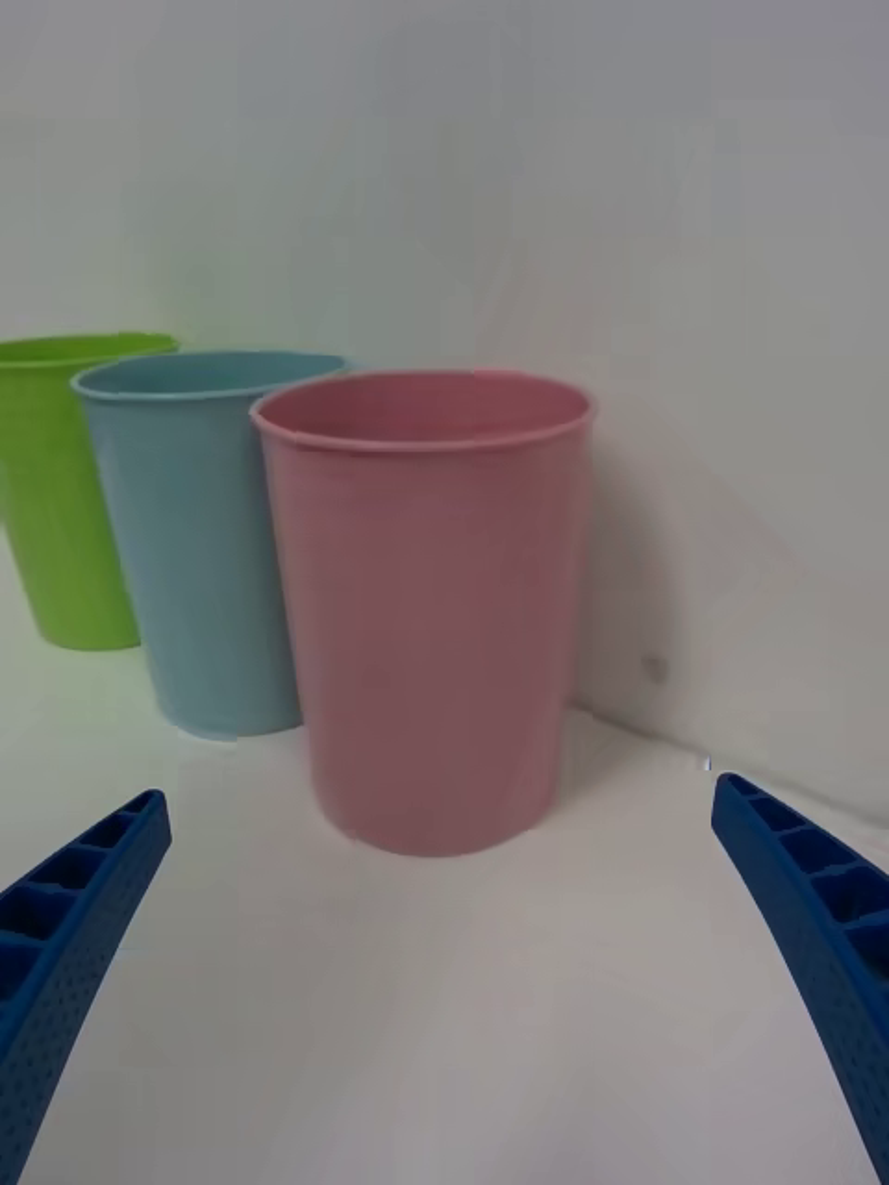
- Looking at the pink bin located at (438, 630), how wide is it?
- 14.4 centimetres
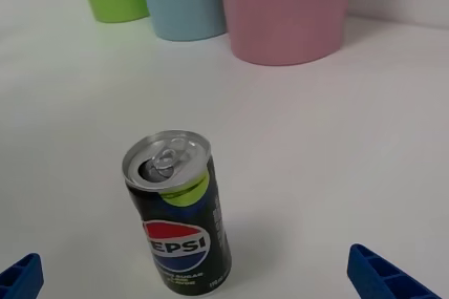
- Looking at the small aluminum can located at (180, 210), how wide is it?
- 4.7 centimetres
